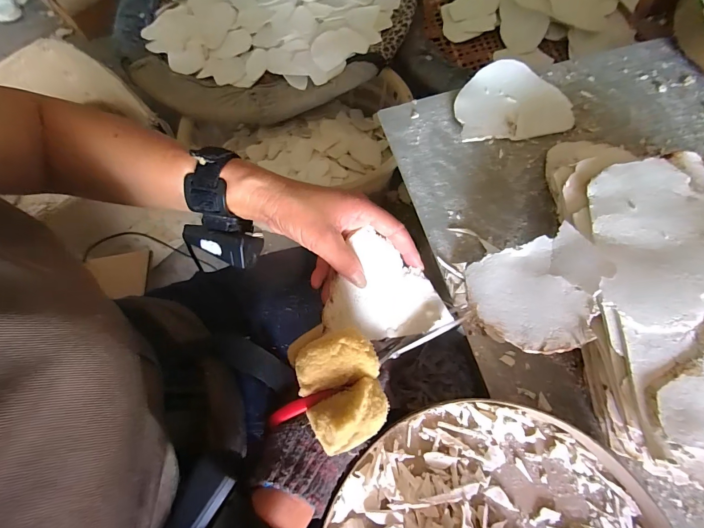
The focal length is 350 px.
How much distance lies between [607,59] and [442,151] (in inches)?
11.46

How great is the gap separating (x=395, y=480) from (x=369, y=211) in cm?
25.5

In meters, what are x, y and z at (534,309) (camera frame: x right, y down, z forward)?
(0.183, 0.046, 0.348)

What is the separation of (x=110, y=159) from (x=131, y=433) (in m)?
0.203

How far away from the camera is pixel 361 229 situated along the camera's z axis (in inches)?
12.25

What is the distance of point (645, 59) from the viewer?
0.503 metres

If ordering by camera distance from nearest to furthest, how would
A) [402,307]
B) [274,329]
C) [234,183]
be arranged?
[234,183] < [402,307] < [274,329]

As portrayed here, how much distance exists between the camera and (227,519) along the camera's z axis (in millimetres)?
240

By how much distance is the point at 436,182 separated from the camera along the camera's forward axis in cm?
45.8

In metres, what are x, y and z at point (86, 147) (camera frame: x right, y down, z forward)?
(-0.204, -0.089, 0.266)

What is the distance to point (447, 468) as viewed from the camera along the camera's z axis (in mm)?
336

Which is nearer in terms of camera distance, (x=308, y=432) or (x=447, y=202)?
(x=308, y=432)

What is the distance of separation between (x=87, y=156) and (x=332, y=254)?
0.205 m

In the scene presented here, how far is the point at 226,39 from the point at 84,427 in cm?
107.7

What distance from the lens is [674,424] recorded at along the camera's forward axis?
0.259m

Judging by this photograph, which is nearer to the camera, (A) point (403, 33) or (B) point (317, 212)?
(B) point (317, 212)

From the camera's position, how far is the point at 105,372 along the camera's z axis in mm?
186

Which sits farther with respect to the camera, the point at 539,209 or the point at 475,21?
the point at 475,21

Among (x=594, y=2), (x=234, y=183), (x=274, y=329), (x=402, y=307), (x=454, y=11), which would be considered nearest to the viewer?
(x=234, y=183)

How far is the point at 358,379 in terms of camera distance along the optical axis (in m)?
0.251

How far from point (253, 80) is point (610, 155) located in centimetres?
84.3

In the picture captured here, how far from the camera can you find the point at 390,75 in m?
0.916

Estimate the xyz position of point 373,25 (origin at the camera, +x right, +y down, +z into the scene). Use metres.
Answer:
(0.056, -0.623, 0.907)
